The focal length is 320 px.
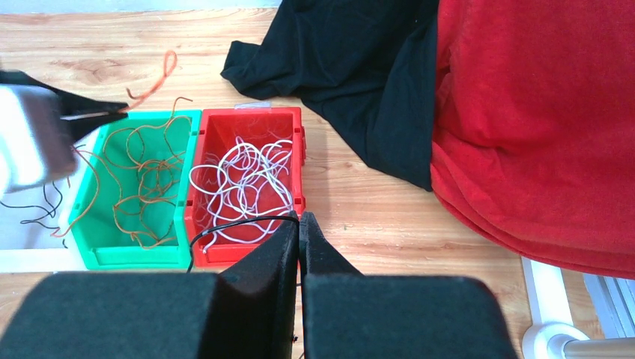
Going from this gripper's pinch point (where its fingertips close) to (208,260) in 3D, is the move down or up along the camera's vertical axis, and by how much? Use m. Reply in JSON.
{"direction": "down", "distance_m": 0.070}

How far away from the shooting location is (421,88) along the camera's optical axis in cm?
35.8

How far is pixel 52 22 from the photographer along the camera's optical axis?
1.942 ft

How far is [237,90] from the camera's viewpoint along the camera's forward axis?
1.650ft

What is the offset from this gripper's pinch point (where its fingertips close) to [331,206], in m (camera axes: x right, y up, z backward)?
(0.027, -0.017, -0.261)

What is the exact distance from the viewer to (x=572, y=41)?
256 millimetres

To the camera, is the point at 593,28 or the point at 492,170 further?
the point at 492,170

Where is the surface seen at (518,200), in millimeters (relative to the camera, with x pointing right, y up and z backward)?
(209, -24, -326)

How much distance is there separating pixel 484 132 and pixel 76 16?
731 millimetres

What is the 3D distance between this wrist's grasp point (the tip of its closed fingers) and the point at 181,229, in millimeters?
226

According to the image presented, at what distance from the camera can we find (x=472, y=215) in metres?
0.316

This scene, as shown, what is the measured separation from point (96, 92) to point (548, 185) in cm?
63.6

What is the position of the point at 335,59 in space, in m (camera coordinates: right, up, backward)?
(0.027, 0.157, -0.425)

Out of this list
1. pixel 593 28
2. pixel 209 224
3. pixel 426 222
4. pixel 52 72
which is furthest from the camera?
pixel 52 72

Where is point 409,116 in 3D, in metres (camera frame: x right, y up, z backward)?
(0.112, 0.073, -0.379)

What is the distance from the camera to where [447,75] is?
1.188ft

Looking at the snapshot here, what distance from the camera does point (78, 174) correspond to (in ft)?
1.409

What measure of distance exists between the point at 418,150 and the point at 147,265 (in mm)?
329

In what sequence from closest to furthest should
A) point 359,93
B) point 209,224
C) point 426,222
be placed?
point 209,224 → point 426,222 → point 359,93

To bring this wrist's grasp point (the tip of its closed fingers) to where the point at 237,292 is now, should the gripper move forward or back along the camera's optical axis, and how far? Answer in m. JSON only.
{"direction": "back", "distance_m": 0.108}

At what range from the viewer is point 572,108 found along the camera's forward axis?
29.3 centimetres

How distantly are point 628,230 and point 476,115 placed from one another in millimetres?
194

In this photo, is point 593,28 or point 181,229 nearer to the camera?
point 593,28

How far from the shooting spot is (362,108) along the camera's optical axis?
0.463 metres

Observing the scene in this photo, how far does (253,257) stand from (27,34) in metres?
0.757

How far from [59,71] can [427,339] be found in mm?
699

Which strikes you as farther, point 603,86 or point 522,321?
point 522,321
